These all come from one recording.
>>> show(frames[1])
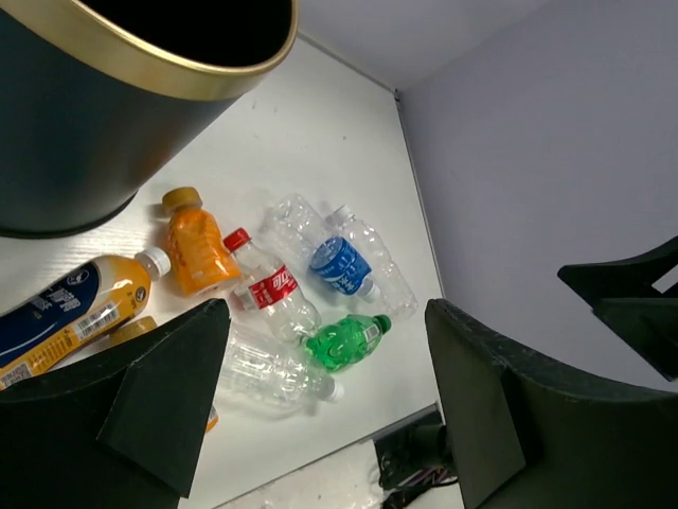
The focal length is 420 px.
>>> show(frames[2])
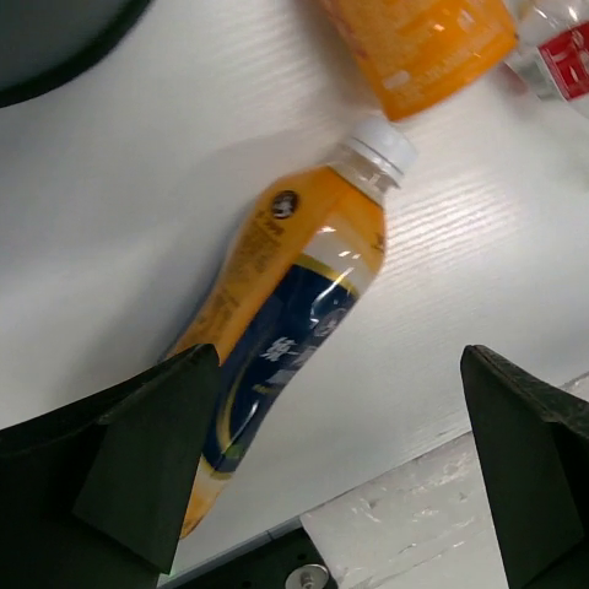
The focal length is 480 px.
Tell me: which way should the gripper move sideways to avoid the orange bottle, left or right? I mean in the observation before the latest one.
Right
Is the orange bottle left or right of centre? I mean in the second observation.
Right
